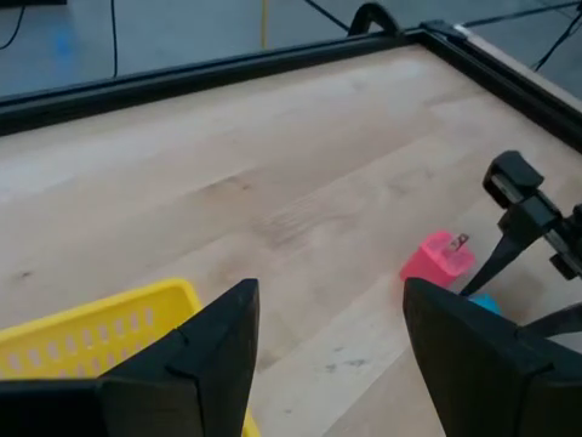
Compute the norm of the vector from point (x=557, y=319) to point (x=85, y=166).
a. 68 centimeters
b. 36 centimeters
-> b.
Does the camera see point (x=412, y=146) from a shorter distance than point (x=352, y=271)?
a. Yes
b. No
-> b.
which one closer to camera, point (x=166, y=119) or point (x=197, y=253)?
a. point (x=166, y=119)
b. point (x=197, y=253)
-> b.
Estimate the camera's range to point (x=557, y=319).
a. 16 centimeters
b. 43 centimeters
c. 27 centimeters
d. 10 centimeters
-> c.
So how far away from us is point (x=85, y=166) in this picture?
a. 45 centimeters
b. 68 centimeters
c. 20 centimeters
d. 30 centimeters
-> d.
